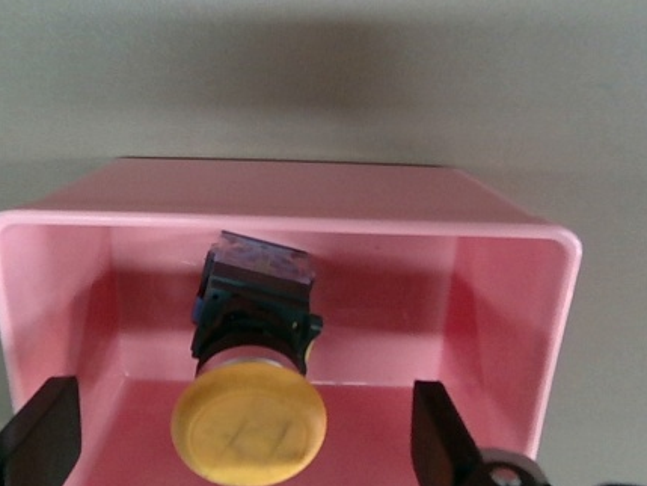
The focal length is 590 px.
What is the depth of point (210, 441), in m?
0.143
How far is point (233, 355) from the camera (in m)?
0.149
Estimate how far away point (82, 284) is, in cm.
18.8
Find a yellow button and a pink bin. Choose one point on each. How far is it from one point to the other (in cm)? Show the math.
Yellow button: at (251, 418), depth ≈ 14.1 cm
Pink bin: at (445, 286), depth ≈ 22.2 cm
Offset across the image ≈ 7.1 cm
Depth offset = 22.2 - 14.1 = 8.1 cm
Distance = sqrt(offset across the image^2 + depth offset^2) = sqrt(7.1^2 + 8.1^2) = 10.8 cm
